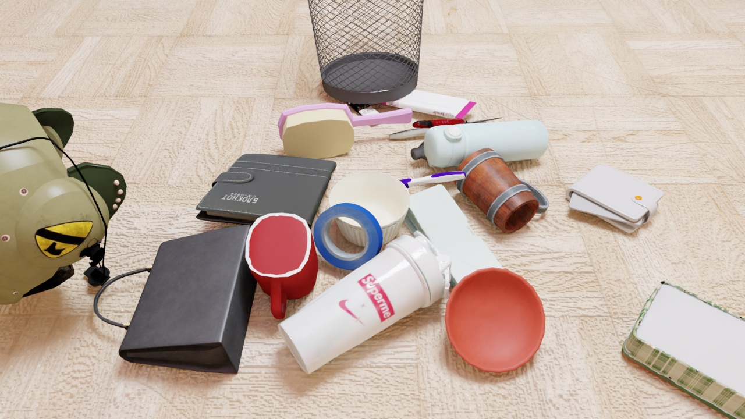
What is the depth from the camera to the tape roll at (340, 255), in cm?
71.3
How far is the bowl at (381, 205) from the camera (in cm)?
77.6
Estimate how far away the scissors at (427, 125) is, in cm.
91.7
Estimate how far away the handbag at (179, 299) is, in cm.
67.8
